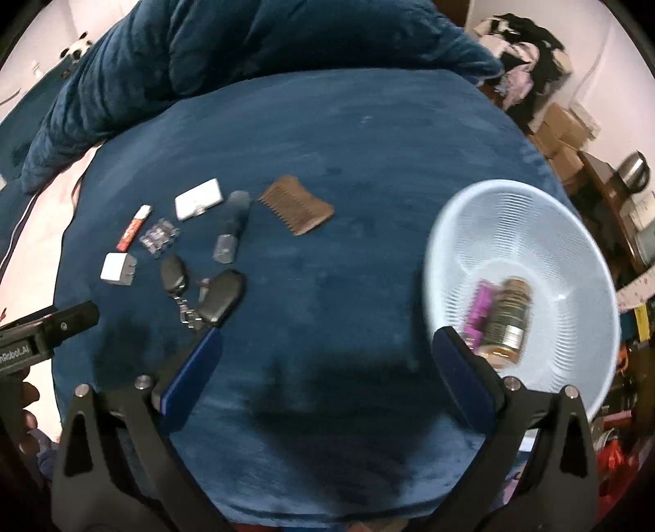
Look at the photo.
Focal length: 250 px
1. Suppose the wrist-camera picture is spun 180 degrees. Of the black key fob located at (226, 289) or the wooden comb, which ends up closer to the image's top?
the black key fob
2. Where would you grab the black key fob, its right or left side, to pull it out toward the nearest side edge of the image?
left
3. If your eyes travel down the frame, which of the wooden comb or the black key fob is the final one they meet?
the black key fob
